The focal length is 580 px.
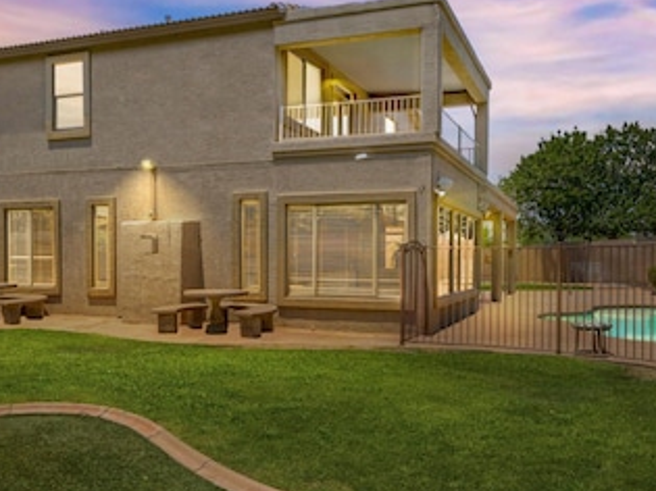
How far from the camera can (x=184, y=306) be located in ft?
44.4

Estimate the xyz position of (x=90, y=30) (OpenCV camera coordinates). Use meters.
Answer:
(-6.33, -5.78, 16.43)

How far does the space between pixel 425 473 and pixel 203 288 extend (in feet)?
36.3

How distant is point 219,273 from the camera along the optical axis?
582 inches

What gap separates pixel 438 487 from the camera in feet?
14.2

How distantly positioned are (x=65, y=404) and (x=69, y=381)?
1.55m

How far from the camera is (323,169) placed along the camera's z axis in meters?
13.6

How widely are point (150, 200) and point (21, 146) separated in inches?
188

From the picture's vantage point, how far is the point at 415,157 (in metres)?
12.7

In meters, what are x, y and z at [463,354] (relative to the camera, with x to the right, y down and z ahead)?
(2.45, 1.97, 10.29)

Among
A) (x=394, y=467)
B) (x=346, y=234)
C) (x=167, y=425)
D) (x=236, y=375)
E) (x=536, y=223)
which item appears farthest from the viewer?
(x=536, y=223)

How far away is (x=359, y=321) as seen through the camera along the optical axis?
43.0ft

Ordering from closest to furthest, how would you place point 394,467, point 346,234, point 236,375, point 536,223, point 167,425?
point 394,467 < point 167,425 < point 236,375 < point 346,234 < point 536,223

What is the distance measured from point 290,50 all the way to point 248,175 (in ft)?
10.8

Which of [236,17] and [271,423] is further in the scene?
[236,17]

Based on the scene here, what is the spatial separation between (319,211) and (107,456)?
9258 millimetres

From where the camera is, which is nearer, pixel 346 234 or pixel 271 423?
pixel 271 423

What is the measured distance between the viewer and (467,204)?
16177mm

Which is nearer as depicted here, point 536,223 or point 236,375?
point 236,375

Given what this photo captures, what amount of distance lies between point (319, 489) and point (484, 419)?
8.28 feet

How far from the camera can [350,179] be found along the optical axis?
13.3 metres

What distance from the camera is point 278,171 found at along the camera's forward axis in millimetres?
14103

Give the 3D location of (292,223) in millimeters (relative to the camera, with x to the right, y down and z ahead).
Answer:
(-802, -503, 13981)
